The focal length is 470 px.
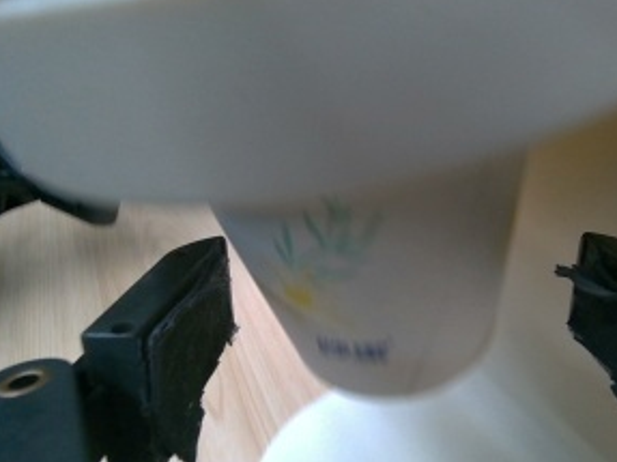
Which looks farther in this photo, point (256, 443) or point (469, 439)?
point (256, 443)

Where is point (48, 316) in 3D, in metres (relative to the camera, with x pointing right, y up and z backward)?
(-0.162, -0.054, -0.315)

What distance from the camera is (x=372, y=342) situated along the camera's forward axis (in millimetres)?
91

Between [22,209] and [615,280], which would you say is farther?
[22,209]

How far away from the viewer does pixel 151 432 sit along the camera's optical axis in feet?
0.228

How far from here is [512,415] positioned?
173 mm

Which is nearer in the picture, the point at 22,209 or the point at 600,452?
the point at 600,452

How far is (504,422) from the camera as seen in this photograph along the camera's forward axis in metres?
0.173

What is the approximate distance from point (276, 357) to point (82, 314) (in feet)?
0.461

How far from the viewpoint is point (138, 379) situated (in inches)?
2.65

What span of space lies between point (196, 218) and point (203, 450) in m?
0.196

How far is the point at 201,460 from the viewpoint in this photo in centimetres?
20.9

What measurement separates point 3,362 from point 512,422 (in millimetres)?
279

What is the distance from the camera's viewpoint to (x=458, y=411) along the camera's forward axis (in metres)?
0.182

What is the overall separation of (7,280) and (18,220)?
0.307 ft

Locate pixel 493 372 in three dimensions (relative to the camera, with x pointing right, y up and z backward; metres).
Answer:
(0.077, -0.059, -0.188)

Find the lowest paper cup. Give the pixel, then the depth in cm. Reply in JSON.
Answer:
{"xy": [381, 293], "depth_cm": 8.4}

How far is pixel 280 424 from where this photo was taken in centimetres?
21.4
